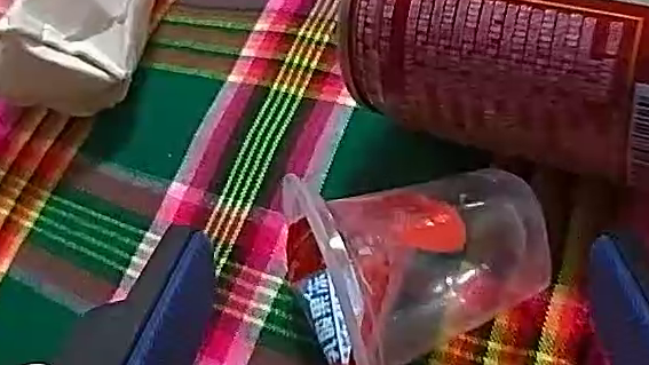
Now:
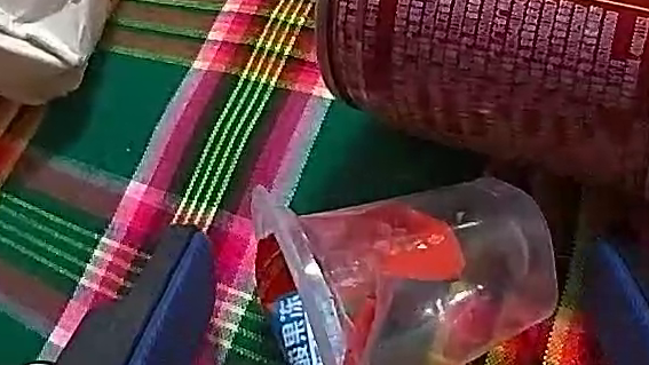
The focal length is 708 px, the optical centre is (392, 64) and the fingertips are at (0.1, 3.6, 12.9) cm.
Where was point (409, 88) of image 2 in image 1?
[419, 90]
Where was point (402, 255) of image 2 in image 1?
[413, 231]
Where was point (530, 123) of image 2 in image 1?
[524, 117]
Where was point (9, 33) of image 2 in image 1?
[61, 50]
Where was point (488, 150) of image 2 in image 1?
[491, 145]
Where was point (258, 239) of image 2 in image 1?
[289, 226]
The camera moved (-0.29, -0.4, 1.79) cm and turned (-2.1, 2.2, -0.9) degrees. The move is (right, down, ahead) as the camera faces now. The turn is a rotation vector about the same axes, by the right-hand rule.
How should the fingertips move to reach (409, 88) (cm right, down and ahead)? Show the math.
In image 1: (419, 90)
Lens distortion: small
With the camera's turn undone = (419, 90) rotated by (2.1, -2.2, 0.9) degrees = (392, 64)
Disparity in y = 64 - 88 = -24 px
Pixels from centre = 64 - 64 = 0 px
Depth = (focal length × move down - pixels from centre × move ahead) / disparity = (708 × (-0.4) - 0 × 1.79) / (-24) = (-283.2 - 0) / (-24) = -283.2 / (-24) = 11.8 cm
Right of the camera = (x - centre x) × depth / focal length = (409 - 392) × 11.8 / 708 = 0.3 cm
Down from the camera = (y - centre y) × depth / focal length = (88 - 64) × 11.8 / 708 = 0.4 cm
Offset = (right, down, depth) - fingertips = (0.3, 0.4, 11.8) - (0.1, 3.6, 12.9) = (0.2, -3.2, -1.1) cm
Would the fingertips close on that exact spot? no
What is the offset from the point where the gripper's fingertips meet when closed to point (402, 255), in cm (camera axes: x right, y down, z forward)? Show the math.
In image 1: (413, 231)
Lens distortion: small
With the camera's turn undone = (413, 231) rotated by (2.1, -2.2, 0.9) degrees = (383, 204)
Disparity in y = 204 - 255 = -51 px
Pixels from centre = 204 - 64 = 140 px
Depth = (focal length × move down - pixels from centre × move ahead) / disparity = (708 × (-0.4) - 140 × 1.79) / (-51) = (-283.2 - 250.6) / (-51) = -533.8 / (-51) = 10.5 cm
Right of the camera = (x - centre x) × depth / focal length = (402 - 392) × 10.5 / 708 = 0.1 cm
Down from the camera = (y - centre y) × depth / focal length = (255 - 64) × 10.5 / 708 = 2.8 cm
Offset = (right, down, depth) - fingertips = (0.1, 2.8, 10.5) - (0.1, 3.6, 12.9) = (0.0, -0.8, -2.4) cm
Would the fingertips close on that exact spot? maybe
